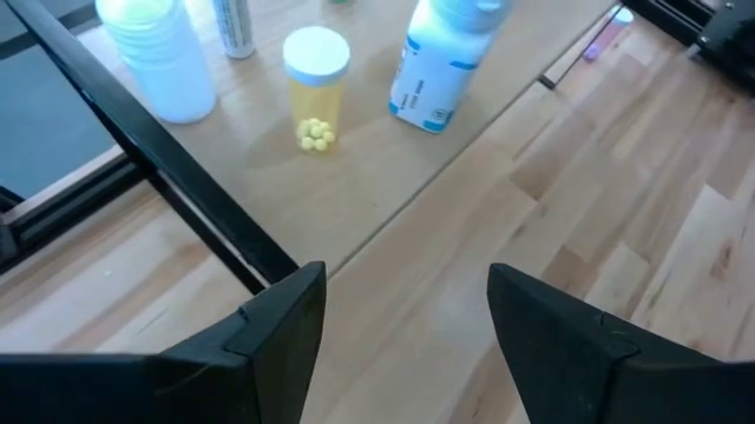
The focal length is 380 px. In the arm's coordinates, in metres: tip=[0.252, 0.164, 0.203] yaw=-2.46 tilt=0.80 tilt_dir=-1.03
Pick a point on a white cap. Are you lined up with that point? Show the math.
White cap: pixel (315, 47)
Going straight down, the gripper lands at: (354, 354)
Gap right in the image ~ -0.035 m
Gap up in the image ~ 0.097 m
Image right, in the arm's axes = (cos(yaw), sin(yaw)) = (cos(-2.46), sin(-2.46)) = (-0.777, -0.630)
Image up, in the arm's axes = (-sin(yaw), cos(yaw)) = (0.630, -0.777)
Move = gap right * image right + gap up * image up = -0.035 * (-0.777, -0.630) + 0.097 * (0.630, -0.777) = (0.088, -0.053) m
New position = tip + move = (0.252, 0.164) + (0.088, -0.053) = (0.340, 0.111) m
Distance to move = sqrt(0.088**2 + (-0.053)**2) = 0.103 m
Lined up (within 0.02 m)? 0.103 >= 0.02, so no
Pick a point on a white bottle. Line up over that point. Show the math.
White bottle: pixel (454, 25)
Going straight down, the gripper lands at: (354, 354)
Gap right in the image ~ 0.022 m
Gap up in the image ~ 0.112 m
Image right, in the arm's axes = (cos(yaw), sin(yaw)) = (cos(-2.46), sin(-2.46)) = (-0.777, -0.630)
Image up, in the arm's axes = (-sin(yaw), cos(yaw)) = (0.630, -0.777)
Move = gap right * image right + gap up * image up = 0.022 * (-0.777, -0.630) + 0.112 * (0.630, -0.777) = (0.053, -0.101) m
New position = tip + move = (0.252, 0.164) + (0.053, -0.101) = (0.305, 0.063) m
Distance to move = sqrt(0.053**2 + (-0.101)**2) = 0.114 m
Lined up to begin with (within 0.02 m)? 0.114 >= 0.02, so no
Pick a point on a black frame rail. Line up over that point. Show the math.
Black frame rail: pixel (156, 159)
Going straight down, the gripper lands at: (354, 354)
Gap right in the image ~ -0.098 m
Gap up in the image ~ 0.059 m
Image right, in the arm's axes = (cos(yaw), sin(yaw)) = (cos(-2.46), sin(-2.46)) = (-0.777, -0.630)
Image up, in the arm's axes = (-sin(yaw), cos(yaw)) = (0.630, -0.777)
Move = gap right * image right + gap up * image up = -0.098 * (-0.777, -0.630) + 0.059 * (0.630, -0.777) = (0.113, 0.016) m
New position = tip + move = (0.252, 0.164) + (0.113, 0.016) = (0.365, 0.180) m
Distance to move = sqrt(0.113**2 + 0.016**2) = 0.114 m
Lined up to begin with (within 0.02 m)? 0.114 >= 0.02, so no
